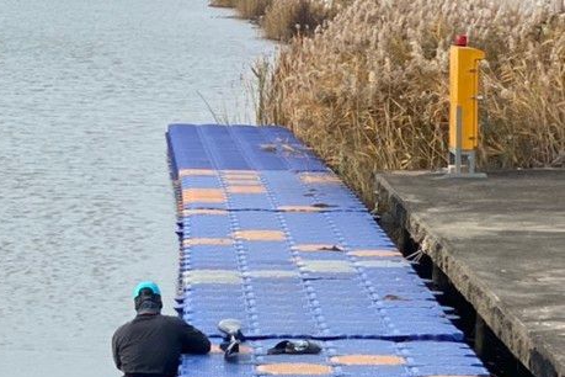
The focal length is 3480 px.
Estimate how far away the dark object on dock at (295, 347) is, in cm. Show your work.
Endpoints: (268, 350), (322, 349)
True size ≈ 28.4 cm
Size in pixels = √((322 − 268)² + (350 − 349)²) = 54 px
Distance from the camera = focal length × true size ÷ size in pixels = 3480 × 28.4 ÷ 54 = 1830.2 cm
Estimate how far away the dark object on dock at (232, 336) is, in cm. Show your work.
Endpoints: (229, 318), (233, 359)
True size ≈ 21.4 cm
Size in pixels = √((233 − 229)² + (359 − 318)²) = 41 px
Distance from the camera = focal length × true size ÷ size in pixels = 3480 × 21.4 ÷ 41 = 1816.4 cm
